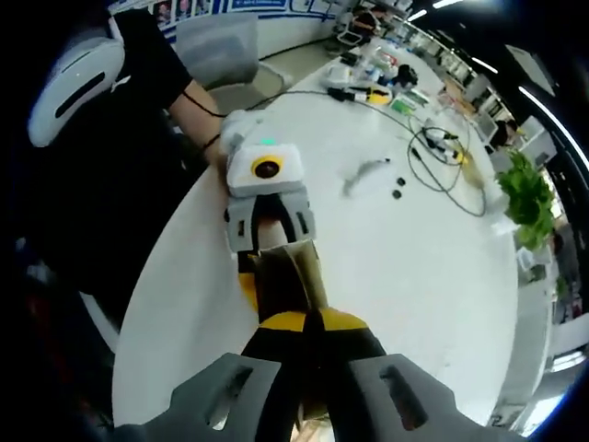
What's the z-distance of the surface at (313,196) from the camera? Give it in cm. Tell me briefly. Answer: Somewhere near 33.2 centimeters.
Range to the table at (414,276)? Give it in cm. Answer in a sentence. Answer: It's about 32.4 centimeters away.
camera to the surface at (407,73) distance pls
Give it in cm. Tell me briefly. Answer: 57.6 centimeters or so.
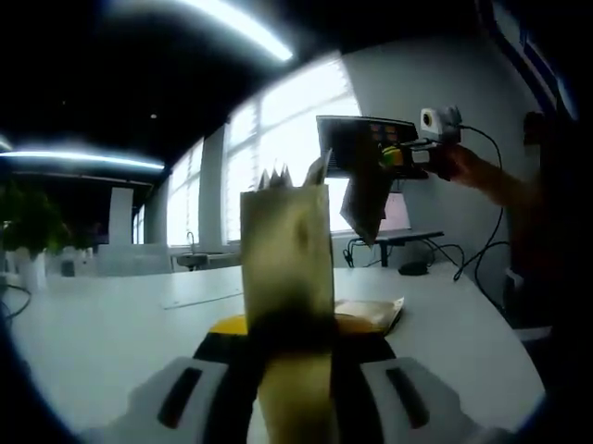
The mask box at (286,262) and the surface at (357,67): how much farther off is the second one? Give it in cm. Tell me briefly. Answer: by 133.0 centimeters
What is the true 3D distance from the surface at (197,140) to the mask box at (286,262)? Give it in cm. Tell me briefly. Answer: ~415.2 centimeters
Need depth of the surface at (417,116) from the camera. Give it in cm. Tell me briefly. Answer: Estimated at 116.1 centimeters.
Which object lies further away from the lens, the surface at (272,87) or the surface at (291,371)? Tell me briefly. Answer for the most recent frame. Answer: Farther: the surface at (272,87)
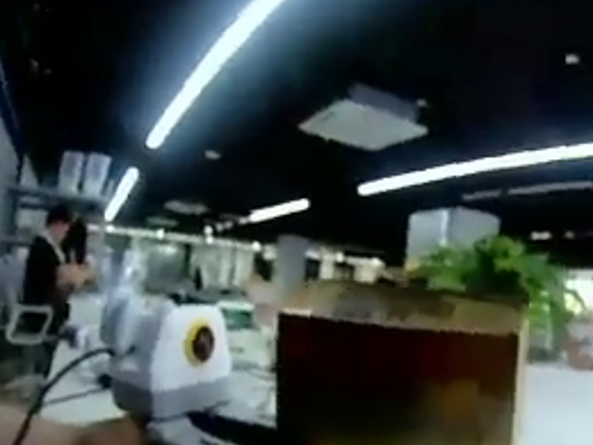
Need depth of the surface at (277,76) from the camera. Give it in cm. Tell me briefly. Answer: Roughly 416.4 centimeters.
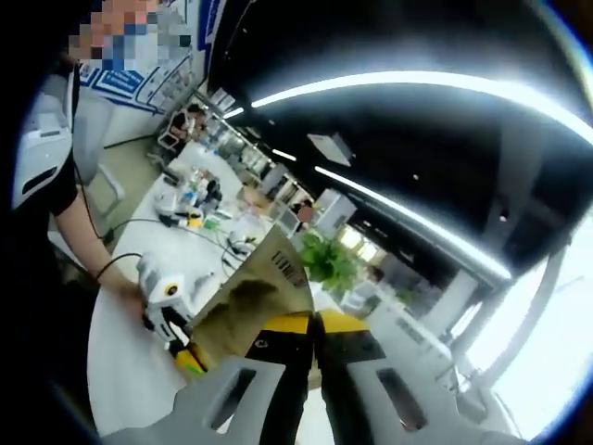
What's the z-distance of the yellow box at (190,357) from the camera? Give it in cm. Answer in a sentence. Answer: That's 19.7 centimeters.
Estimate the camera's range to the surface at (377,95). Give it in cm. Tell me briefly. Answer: Close to 217.9 centimeters.
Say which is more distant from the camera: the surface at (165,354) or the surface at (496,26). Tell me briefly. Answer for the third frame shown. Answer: Probably the surface at (496,26).
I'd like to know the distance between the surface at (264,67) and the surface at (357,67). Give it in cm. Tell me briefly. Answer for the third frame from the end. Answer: About 135.1 centimeters apart.
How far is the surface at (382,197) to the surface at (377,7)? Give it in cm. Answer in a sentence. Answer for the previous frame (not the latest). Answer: It's about 265.0 centimeters.
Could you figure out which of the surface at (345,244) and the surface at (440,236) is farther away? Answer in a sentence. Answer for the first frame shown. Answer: The surface at (440,236) is the farther one.
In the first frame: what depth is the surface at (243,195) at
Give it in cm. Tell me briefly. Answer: Depth: 19.5 centimeters.
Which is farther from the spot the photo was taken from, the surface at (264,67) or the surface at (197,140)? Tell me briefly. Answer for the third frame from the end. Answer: Farther: the surface at (197,140)
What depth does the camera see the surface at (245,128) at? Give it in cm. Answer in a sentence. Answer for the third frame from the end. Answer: The surface at (245,128) sits about 238.8 centimeters away.
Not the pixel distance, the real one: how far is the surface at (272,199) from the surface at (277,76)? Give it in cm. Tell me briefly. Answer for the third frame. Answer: About 175.4 centimeters apart.
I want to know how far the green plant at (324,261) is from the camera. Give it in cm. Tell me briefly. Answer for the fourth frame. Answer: 92.1 centimeters or so.
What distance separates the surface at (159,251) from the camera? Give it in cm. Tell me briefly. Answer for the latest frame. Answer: Somewhere near 44.1 centimeters.
